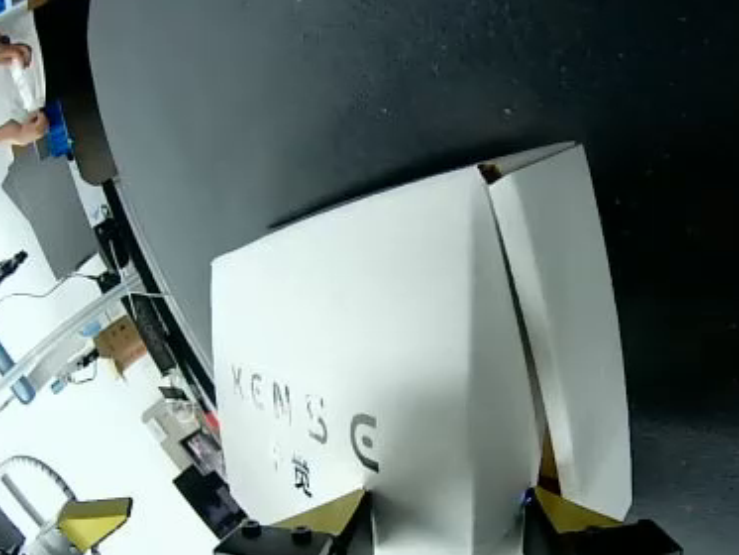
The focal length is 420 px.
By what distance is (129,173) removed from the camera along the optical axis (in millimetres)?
549

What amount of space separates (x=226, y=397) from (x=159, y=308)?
1189 mm

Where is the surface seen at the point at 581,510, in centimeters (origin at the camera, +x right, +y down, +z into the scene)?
(4.8, 5.4, 7.7)

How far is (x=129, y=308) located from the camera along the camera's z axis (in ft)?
4.057

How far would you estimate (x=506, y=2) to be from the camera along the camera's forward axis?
3.54 inches

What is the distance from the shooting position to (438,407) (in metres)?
0.090

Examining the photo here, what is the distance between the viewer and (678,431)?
98 mm

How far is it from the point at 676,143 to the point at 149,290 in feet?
4.523

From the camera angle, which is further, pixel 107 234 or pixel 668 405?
pixel 107 234

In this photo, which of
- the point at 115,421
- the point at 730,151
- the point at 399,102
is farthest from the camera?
the point at 115,421

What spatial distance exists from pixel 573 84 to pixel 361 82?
0.258ft

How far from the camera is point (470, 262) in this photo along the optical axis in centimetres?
8.2

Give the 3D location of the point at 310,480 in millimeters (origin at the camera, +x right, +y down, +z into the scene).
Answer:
(-25, 74, 142)

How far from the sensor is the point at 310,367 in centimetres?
13.2

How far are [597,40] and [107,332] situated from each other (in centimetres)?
247.5

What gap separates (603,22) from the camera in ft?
0.244

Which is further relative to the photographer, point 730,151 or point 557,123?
point 557,123

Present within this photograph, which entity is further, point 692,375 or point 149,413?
point 149,413

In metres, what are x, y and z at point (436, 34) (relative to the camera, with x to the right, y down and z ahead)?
(0.016, -0.074, 0.111)

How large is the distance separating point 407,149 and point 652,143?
82 mm

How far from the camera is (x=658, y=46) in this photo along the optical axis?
0.067 m

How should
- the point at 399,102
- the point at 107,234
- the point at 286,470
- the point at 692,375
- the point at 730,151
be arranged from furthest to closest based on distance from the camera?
the point at 107,234 > the point at 286,470 > the point at 399,102 > the point at 692,375 > the point at 730,151

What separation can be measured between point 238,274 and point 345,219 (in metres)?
0.091
